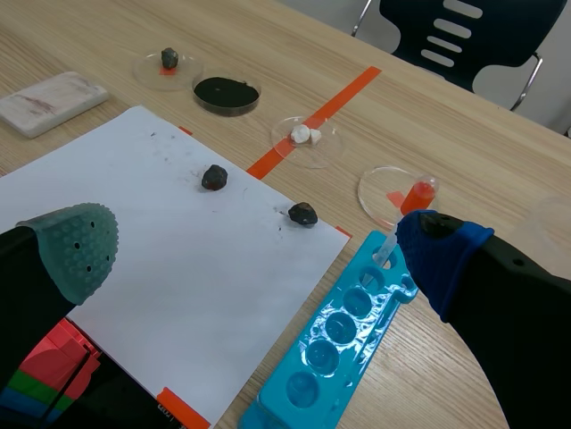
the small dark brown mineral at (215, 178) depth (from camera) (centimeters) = 35.3
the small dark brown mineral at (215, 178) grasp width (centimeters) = 2.3
